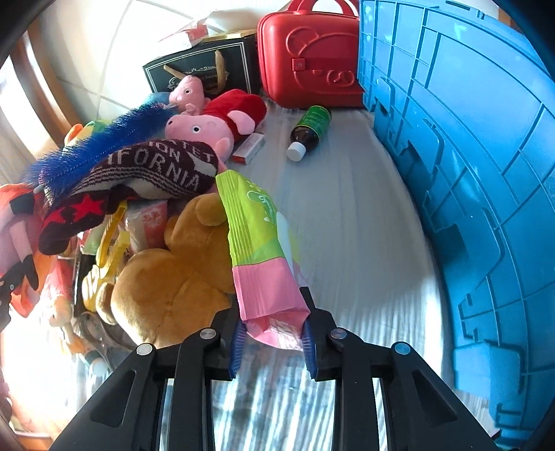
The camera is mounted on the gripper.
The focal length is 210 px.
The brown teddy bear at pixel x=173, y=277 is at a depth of 164 millimeters.
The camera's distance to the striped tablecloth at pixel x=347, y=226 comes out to 279 millimeters.
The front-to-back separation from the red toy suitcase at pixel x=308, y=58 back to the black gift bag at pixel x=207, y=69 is 91 millimeters.
